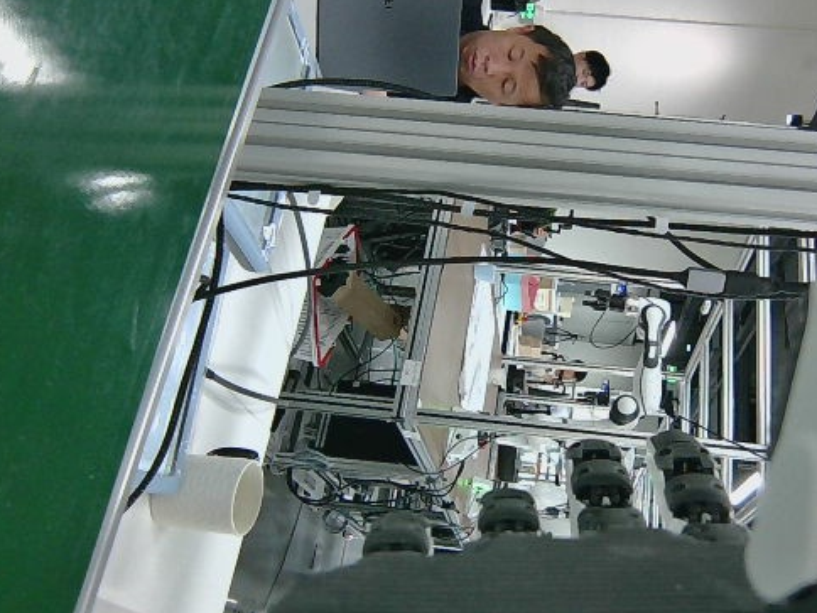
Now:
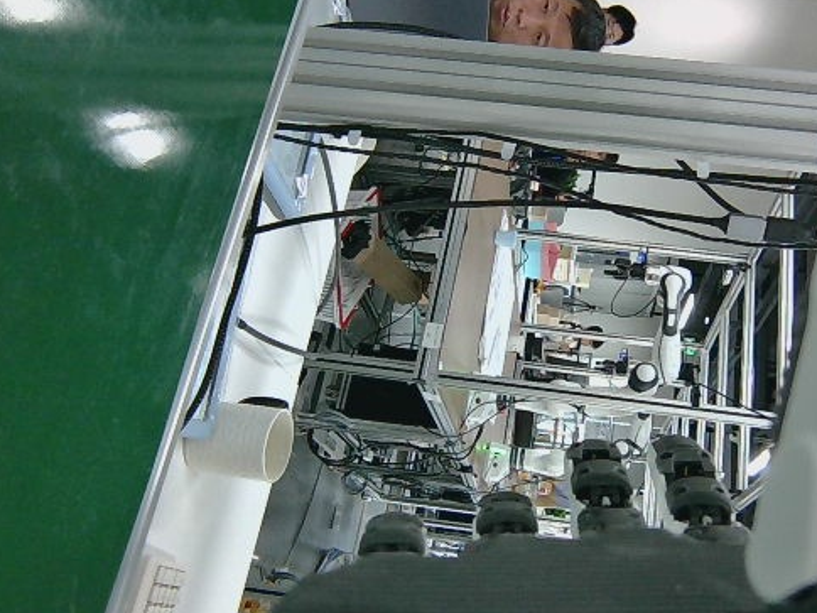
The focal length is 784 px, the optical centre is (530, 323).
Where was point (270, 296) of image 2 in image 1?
[241, 343]
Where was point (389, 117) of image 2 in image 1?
[351, 177]
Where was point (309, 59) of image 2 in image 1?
[264, 121]
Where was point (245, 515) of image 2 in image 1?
[215, 570]
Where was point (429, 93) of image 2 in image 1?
[388, 153]
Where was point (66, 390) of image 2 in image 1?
out of view
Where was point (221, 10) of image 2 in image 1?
[161, 95]
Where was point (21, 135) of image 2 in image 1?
out of view
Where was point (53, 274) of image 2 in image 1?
out of view
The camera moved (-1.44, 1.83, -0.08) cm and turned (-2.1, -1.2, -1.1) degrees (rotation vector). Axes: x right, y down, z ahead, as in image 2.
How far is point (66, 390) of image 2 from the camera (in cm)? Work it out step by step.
Same point in image 1: out of view, so can't triangulate
Depth ≈ 22.9 cm
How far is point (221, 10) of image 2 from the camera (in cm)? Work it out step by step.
Same point in image 1: (161, 95)
Lens distortion: small
Without the rotation = (161, 95) rotated by (2.1, 1.2, 1.1) degrees = (181, 59)
Parallax in y = 59 − 10 = 49 px
Pixels from centre = 59 − 323 = -264 px
Depth = (focal length × move down − pixels from centre × move ahead) / parallax = (784 × 1.83 − (-264) × (-0.08)) / 49 = (1434.72 − 21.12) / 49 = 1413.6 / 49 = 28.8 cm
